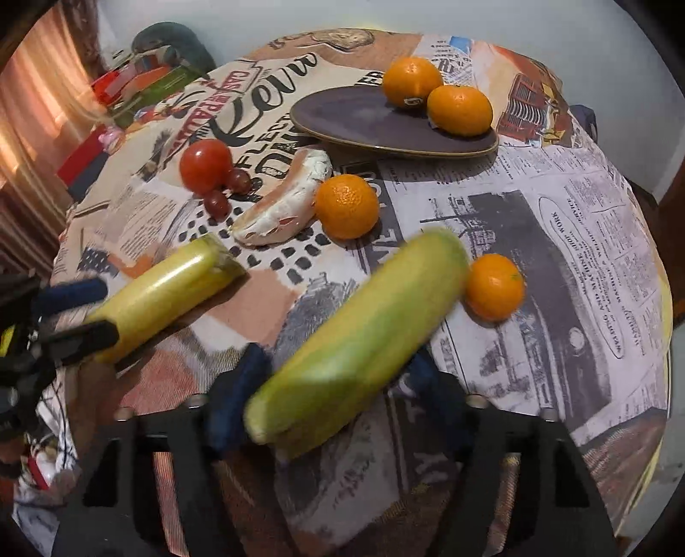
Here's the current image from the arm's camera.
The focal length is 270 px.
- Would you mind estimating how wide the large orange at (346, 204) is in inches?
= 1.3
- Need the closer of the dark plate and the large orange at (346, 204) to the camera.
= large orange
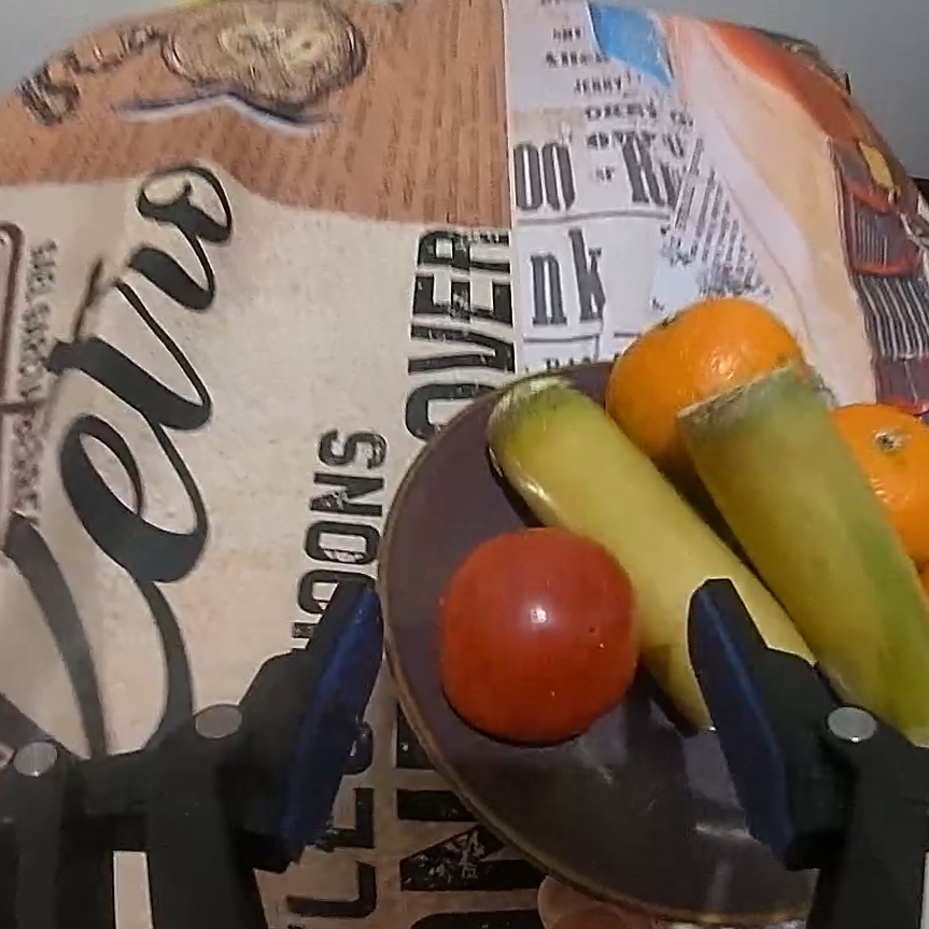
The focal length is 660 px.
- Would you mind estimating how wide the tomato is in inches?
= 1.6
